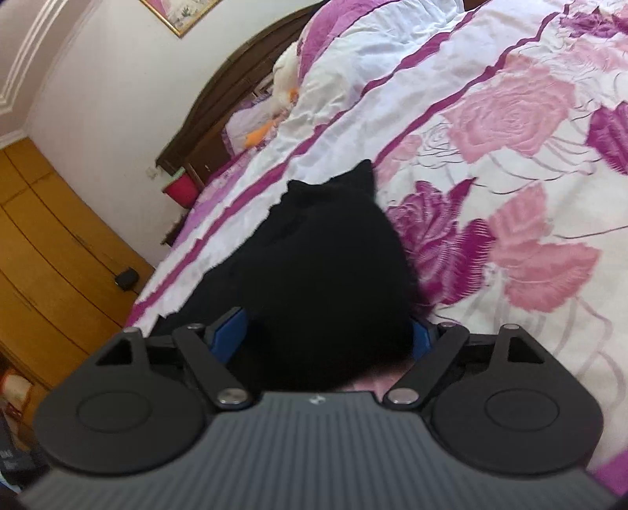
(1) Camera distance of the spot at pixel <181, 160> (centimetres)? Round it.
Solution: Around 206 centimetres.
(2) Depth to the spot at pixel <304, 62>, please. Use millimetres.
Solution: Looks like 996 millimetres.
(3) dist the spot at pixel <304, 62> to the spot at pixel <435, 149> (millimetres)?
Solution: approx 1028 millimetres
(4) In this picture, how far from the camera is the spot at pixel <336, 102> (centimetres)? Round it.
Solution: Estimated at 60 centimetres.
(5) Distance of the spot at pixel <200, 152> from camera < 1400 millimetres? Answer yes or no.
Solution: No
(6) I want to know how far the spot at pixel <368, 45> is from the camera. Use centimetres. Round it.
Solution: It's about 60 centimetres away.
